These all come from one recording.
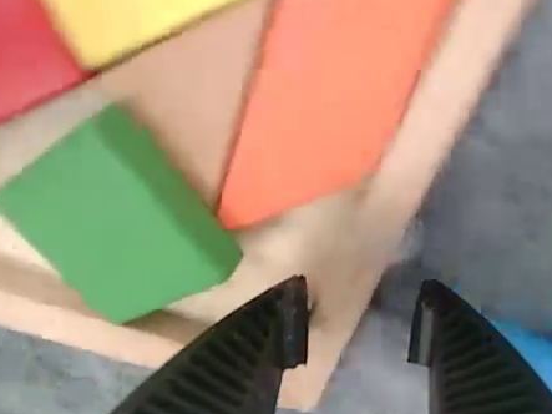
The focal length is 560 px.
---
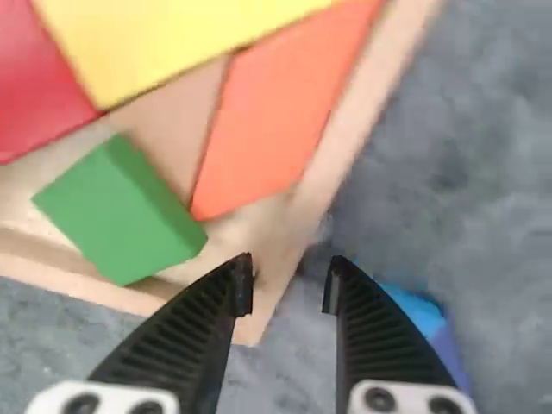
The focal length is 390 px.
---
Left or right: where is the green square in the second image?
Left.
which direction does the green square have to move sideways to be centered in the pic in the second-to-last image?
Right.
